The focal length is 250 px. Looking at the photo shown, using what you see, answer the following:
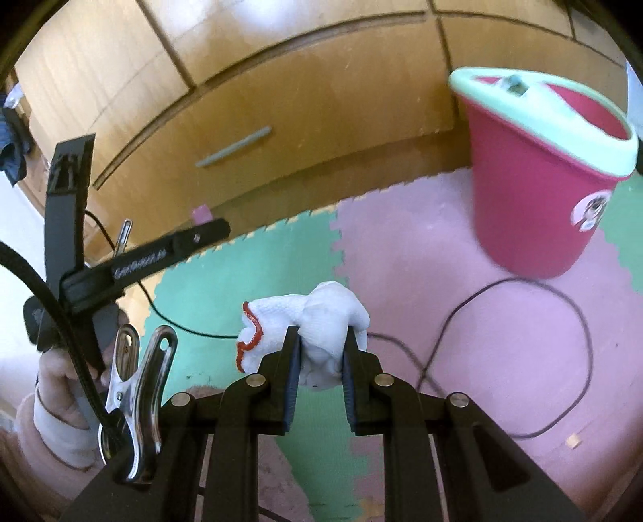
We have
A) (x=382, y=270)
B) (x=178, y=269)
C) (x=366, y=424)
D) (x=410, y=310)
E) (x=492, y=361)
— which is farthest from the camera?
(x=178, y=269)

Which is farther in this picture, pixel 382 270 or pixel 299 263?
pixel 299 263

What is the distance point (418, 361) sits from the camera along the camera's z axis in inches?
10.75

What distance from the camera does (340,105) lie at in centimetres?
31.7

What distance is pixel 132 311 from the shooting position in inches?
24.31

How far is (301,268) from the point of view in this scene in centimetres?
43.7

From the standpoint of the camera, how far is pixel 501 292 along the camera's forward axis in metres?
0.27

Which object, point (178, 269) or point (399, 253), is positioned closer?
point (399, 253)

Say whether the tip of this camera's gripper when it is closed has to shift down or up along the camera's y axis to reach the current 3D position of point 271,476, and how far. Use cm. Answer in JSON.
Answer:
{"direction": "down", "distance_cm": 23.0}

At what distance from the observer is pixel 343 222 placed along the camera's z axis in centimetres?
46.7

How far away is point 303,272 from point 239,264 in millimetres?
166

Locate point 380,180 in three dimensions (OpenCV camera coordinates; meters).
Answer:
(0.120, -0.177, 0.460)

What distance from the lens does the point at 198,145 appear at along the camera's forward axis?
0.35 m

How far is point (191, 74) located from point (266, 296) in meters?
0.40

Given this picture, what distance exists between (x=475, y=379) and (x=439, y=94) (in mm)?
411

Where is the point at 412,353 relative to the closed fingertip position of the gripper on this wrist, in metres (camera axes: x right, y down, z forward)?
(0.113, 0.068, 0.153)

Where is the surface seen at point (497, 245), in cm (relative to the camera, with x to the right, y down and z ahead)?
(24.1, -3.4, 27.5)

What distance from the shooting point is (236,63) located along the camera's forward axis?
25.3 cm

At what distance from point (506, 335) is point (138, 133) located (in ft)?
2.17

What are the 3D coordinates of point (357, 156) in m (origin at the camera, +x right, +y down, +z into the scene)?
(0.068, -0.206, 0.415)

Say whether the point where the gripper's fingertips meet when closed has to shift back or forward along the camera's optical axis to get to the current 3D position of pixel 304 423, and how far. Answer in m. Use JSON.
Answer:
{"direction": "forward", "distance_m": 0.146}

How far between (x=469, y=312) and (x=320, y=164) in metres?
0.35

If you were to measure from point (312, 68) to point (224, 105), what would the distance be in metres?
0.14

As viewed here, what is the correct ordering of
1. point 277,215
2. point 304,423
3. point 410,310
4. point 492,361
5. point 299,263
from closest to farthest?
point 492,361, point 304,423, point 410,310, point 299,263, point 277,215

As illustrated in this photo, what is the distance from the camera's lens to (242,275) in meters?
0.49

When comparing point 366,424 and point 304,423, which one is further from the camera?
point 304,423

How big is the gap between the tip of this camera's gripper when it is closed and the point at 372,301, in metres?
0.23
